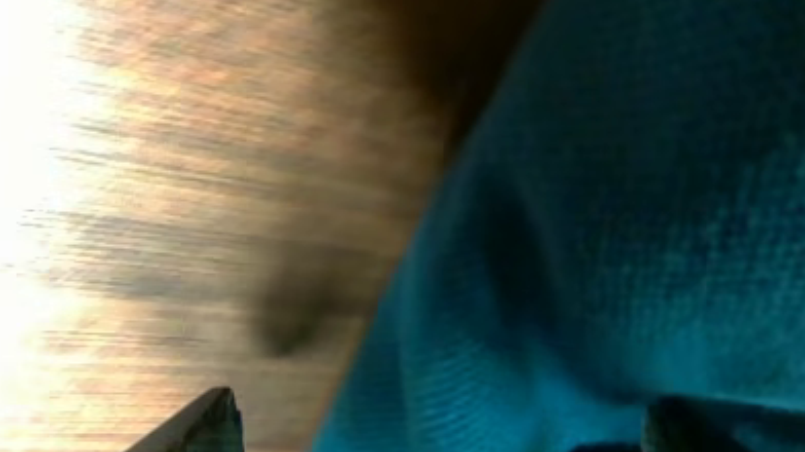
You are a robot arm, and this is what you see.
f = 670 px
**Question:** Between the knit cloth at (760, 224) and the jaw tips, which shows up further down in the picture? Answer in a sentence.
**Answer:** The jaw tips are further down in the picture.

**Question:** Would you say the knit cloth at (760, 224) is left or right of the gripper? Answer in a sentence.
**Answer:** It's right for the knit cloth at (760, 224).

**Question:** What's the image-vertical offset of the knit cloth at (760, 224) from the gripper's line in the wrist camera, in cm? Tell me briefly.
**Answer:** Estimate: 3.6cm up.

